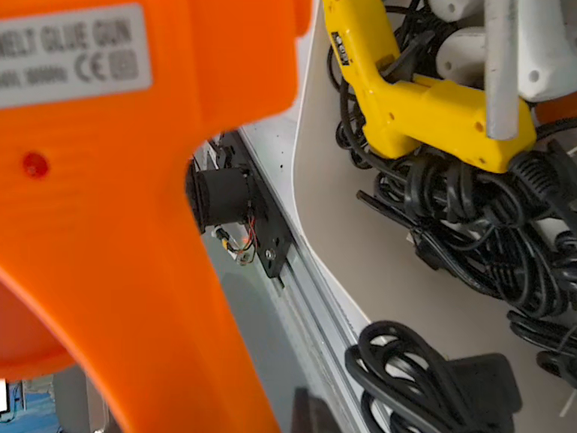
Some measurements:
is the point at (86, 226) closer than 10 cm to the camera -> Yep
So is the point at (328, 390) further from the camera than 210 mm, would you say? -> Yep
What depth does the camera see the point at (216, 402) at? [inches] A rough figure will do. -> Roughly 3 in
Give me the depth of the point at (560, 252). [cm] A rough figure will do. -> Roughly 25 cm
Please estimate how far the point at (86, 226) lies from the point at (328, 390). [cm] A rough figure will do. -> Roughly 48 cm
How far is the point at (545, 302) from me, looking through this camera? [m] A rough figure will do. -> Roughly 0.26 m
